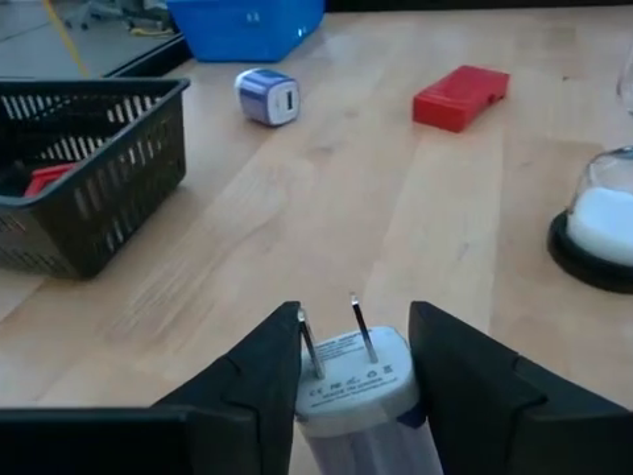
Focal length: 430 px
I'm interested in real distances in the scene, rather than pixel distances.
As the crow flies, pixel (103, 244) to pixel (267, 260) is 2.8 inches.
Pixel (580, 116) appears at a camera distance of 10.0 inches.
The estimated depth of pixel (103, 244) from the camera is 7.3 inches.
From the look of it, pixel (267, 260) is 7.4 inches from the camera.
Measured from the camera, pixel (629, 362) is 5.3 inches away.
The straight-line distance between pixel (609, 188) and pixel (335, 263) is 4.1 inches.
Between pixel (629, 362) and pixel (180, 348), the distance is 5.9 inches.
